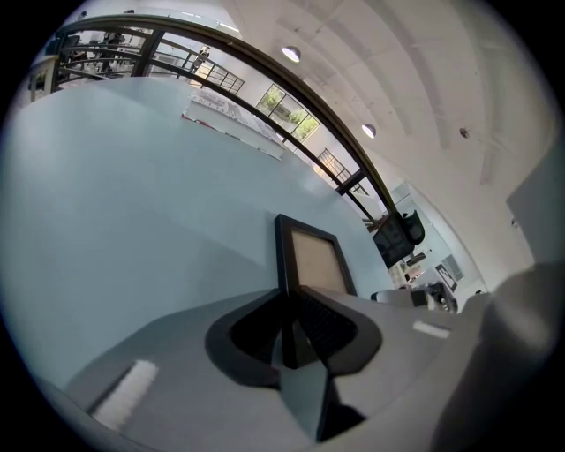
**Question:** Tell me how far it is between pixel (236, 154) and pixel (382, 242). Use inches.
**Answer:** 47.4 in

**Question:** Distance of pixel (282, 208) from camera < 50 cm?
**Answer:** yes

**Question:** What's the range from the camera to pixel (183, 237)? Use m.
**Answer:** 0.084 m

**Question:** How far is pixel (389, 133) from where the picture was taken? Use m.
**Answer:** 3.510 m

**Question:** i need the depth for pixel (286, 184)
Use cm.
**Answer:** 26.5 cm

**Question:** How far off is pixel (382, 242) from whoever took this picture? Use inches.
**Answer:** 37.6 in

